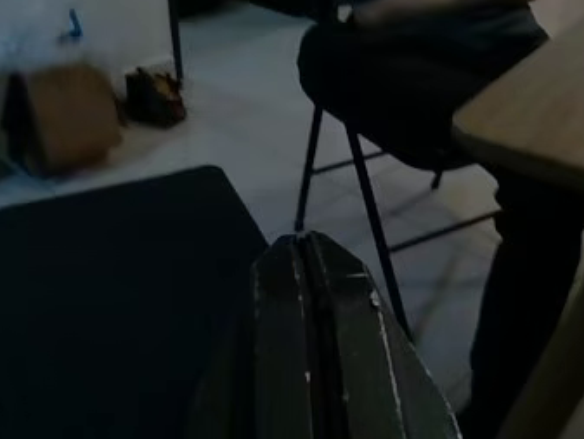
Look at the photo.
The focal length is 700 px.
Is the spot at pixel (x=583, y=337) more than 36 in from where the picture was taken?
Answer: nope
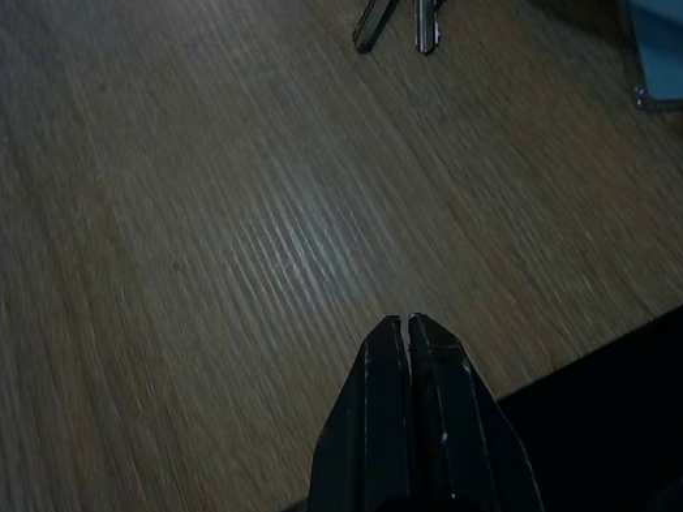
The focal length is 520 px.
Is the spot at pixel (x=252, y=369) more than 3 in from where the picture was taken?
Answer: yep
